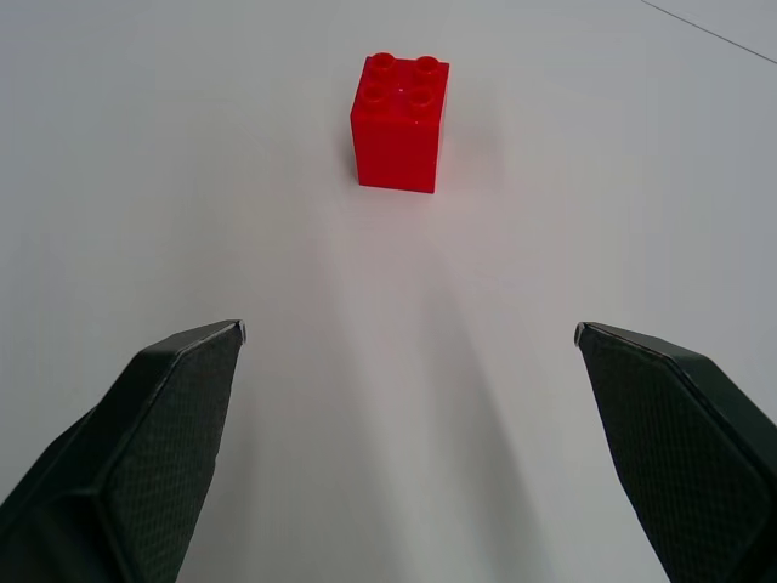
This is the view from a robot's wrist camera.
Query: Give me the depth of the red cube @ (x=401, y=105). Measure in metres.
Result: 0.162 metres.
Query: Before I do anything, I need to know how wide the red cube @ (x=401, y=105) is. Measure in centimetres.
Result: 3.1 centimetres.
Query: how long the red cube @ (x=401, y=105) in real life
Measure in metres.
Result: 0.046 metres.
